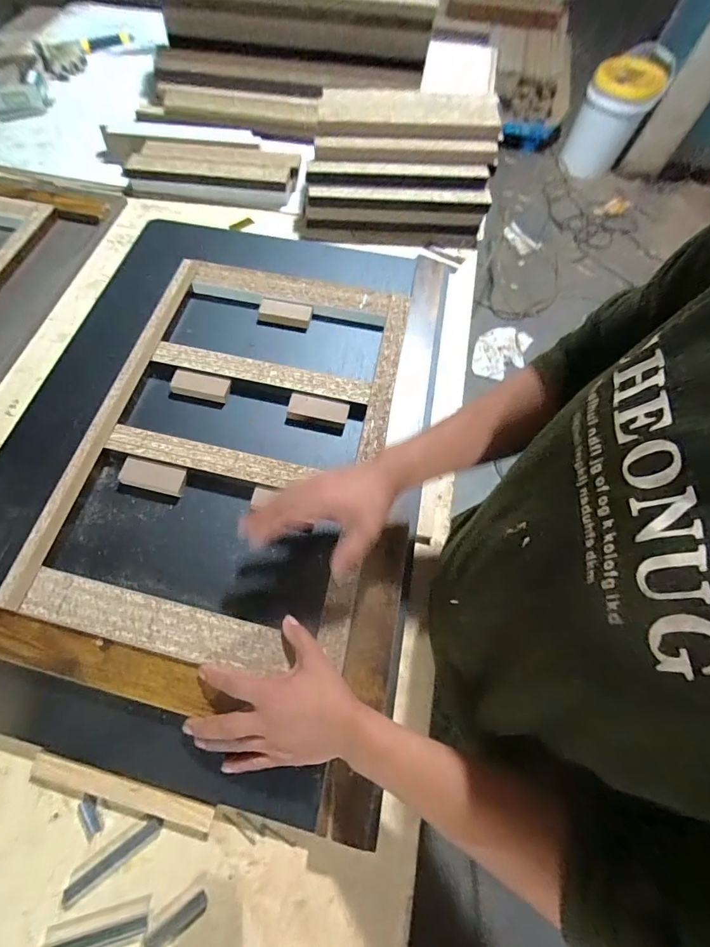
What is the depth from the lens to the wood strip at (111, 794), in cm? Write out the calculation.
Opposite edges: (32, 765), (212, 824)
True span parallel to the image plane ~ 17.9 cm
Apparent span = sqrt((212 - 32)**2 + (824 - 765)**2) = 189 px
Focal length ~ 420 px
Distance from the camera = focal length * true span / apparent span = 420 * 17.9 / 189 = 39.8 cm
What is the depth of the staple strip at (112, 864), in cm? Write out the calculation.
Opposite edges: (60, 902), (161, 820)
True span parallel to the image plane ~ 11.6 cm
Apparent span = sqrt((161 - 60)**2 + (902 - 820)**2) = 130 px
Distance from the camera = focal length * true span / apparent span = 420 * 11.6 / 130 = 37.5 cm
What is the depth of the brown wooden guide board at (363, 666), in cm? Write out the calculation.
Opposite edges: (388, 525), (349, 847)
True span parallel to the image plane ~ 33.3 cm
Apparent span = sqrt((388 - 349)**2 + (847 - 525)**2) = 324 px
Distance from the camera = focal length * true span / apparent span = 420 * 33.3 / 324 = 43.2 cm
